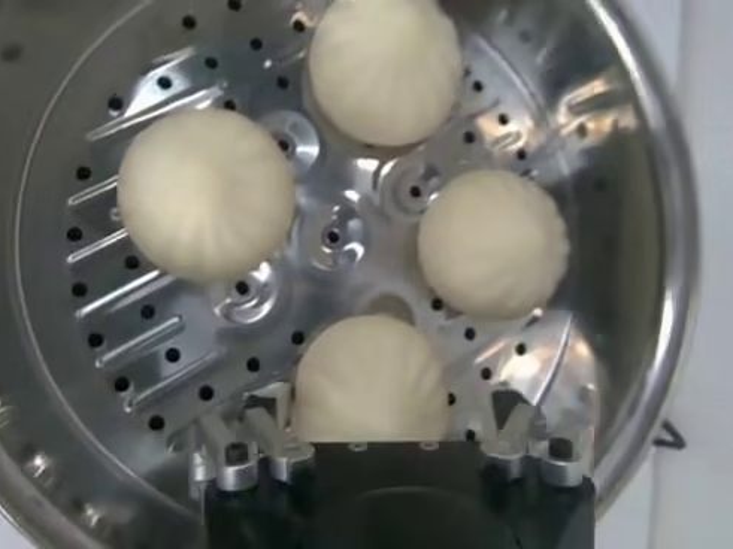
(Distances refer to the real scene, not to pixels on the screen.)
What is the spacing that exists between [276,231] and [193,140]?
0.048 metres

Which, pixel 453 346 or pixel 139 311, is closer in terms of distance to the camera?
pixel 139 311

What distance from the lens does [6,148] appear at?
0.641 ft

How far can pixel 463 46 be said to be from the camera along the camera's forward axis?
0.262 metres

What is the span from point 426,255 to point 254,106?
111 mm

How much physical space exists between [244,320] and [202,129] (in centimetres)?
8.7

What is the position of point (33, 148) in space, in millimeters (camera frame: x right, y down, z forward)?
(-143, -54, 208)

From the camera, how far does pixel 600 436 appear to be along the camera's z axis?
0.204 metres

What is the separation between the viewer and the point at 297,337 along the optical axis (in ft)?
0.777

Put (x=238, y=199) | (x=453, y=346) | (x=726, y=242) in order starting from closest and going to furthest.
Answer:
1. (x=238, y=199)
2. (x=453, y=346)
3. (x=726, y=242)

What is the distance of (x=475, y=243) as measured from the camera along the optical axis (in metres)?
0.209

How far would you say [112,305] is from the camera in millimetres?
218

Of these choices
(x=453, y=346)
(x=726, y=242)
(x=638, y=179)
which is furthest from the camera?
(x=726, y=242)

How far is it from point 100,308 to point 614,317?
0.756 feet

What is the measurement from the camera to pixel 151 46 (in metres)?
0.232

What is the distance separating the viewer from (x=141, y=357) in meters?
0.218

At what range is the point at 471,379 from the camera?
0.258 metres

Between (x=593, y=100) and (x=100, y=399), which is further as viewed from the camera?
(x=593, y=100)

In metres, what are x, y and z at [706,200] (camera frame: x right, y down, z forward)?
(0.321, -0.070, 0.466)

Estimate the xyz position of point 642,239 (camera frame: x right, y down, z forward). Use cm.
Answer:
(11.9, -1.5, 21.4)

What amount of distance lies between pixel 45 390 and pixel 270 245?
11.0 cm

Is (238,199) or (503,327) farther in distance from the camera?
(503,327)

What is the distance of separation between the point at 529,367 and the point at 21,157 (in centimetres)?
25.5
